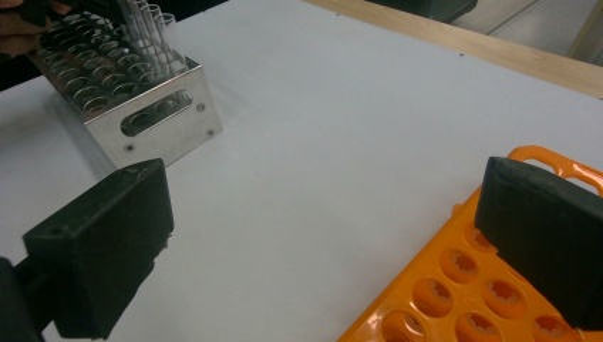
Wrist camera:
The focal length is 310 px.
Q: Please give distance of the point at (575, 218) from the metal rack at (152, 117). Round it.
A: Just about 28 centimeters.
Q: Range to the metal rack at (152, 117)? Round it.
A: It's 26 centimeters away.
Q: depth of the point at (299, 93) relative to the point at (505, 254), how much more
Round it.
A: That's about 27 centimeters.
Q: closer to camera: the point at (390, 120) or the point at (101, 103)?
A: The point at (101, 103) is closer to the camera.
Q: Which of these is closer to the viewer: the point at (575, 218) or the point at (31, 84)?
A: The point at (575, 218), by the look of it.
